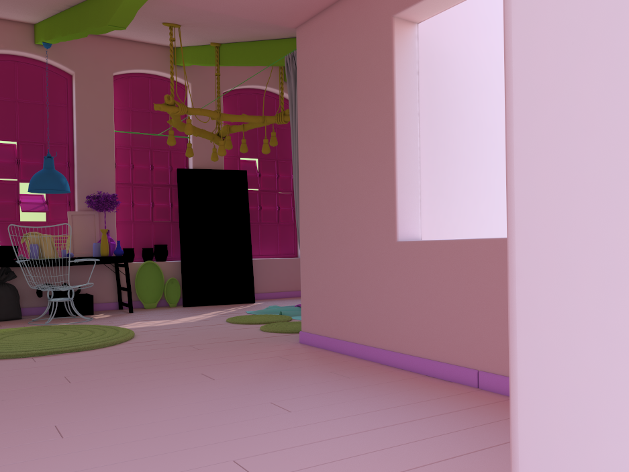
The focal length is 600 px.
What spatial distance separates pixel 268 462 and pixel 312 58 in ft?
12.6

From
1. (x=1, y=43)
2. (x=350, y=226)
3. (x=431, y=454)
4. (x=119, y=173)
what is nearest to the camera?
(x=431, y=454)

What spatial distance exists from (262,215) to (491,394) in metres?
7.49

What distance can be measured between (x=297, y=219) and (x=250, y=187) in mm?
4898

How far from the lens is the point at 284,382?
3.93m

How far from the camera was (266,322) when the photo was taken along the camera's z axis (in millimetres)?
6974

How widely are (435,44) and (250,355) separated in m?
2.91

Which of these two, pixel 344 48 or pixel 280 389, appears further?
pixel 344 48

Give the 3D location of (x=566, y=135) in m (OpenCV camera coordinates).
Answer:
(0.27, -0.11, 0.64)

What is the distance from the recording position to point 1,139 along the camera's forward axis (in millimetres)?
8492

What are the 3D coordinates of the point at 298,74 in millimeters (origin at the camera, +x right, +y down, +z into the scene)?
(-149, -1498, 5554)

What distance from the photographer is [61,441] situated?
279 cm

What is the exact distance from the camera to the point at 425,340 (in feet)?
13.4

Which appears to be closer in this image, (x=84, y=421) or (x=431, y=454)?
(x=431, y=454)

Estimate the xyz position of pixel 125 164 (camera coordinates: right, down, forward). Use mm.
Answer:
(-2957, -1125, 9387)

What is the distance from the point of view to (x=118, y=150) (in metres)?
9.33

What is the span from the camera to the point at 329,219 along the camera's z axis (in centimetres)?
511

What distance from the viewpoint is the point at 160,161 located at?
31.7 ft

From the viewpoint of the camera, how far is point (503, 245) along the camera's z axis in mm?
3505

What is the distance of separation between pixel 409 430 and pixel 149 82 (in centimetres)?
818

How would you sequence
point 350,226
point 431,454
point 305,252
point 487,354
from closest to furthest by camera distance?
1. point 431,454
2. point 487,354
3. point 350,226
4. point 305,252

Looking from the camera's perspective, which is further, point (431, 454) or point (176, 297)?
point (176, 297)

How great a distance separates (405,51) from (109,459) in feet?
11.1
